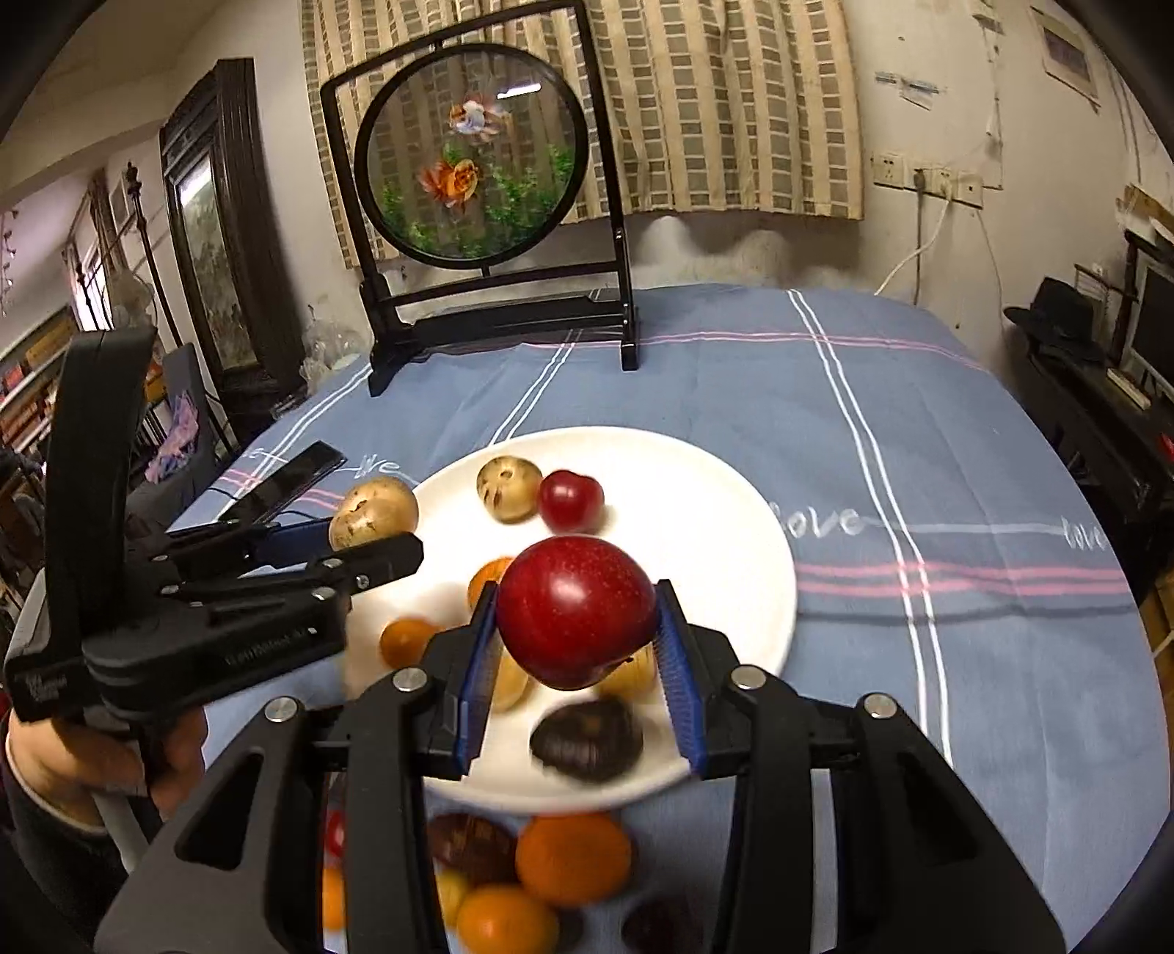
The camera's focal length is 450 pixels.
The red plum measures 3.5 cm across.
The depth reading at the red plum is 9.2 cm.
